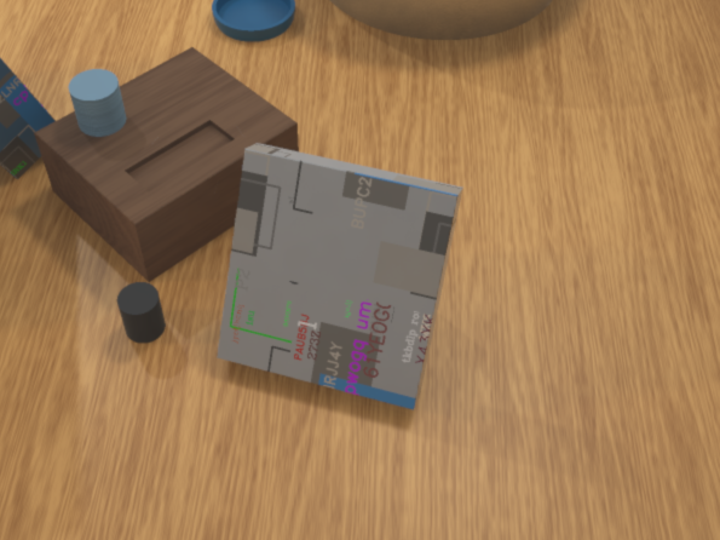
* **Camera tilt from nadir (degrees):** 39
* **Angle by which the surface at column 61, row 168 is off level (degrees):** 90
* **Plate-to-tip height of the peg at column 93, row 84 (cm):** 2.6
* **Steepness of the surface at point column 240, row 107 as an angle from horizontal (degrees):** 0
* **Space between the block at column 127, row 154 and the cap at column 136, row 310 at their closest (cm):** 2.0
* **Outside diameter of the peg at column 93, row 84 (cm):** 2.7
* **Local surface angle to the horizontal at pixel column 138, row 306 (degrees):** 1
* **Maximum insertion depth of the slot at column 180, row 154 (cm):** 0.4
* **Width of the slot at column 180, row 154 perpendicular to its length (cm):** 2.3
